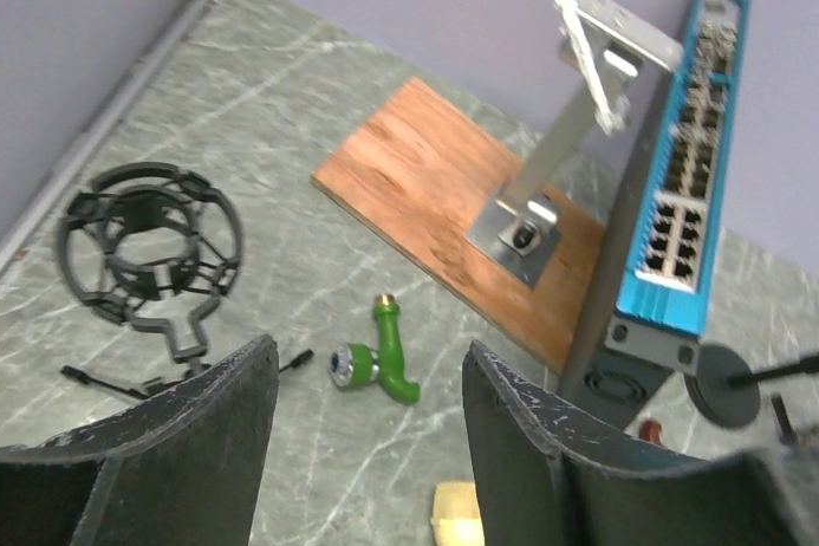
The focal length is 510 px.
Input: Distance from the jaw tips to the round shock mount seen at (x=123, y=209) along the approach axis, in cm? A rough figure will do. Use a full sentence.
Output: Counting only the direction the gripper points, the round shock mount seen at (x=123, y=209) is ahead of the jaw tips by 12 centimetres.
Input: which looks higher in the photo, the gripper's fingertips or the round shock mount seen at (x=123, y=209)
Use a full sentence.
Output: The round shock mount seen at (x=123, y=209) is higher in the photo.
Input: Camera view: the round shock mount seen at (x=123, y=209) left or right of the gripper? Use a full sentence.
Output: From the hand's current position, the round shock mount seen at (x=123, y=209) is to the left.
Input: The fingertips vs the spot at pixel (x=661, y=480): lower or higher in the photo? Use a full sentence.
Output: In the photo, the fingertips appear higher than the spot at pixel (x=661, y=480).
